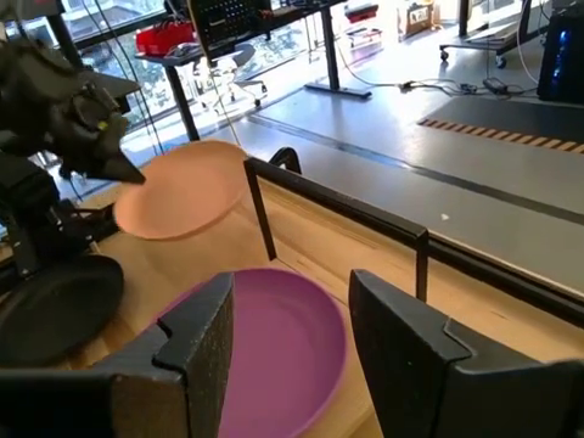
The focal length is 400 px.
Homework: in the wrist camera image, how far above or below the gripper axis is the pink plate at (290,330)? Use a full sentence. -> Seen from the wrist camera, the pink plate at (290,330) sits off the gripper axis vertically, at 17.3 centimetres down.
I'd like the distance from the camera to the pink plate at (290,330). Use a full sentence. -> The distance between the camera and the pink plate at (290,330) comes out to 37.4 centimetres.
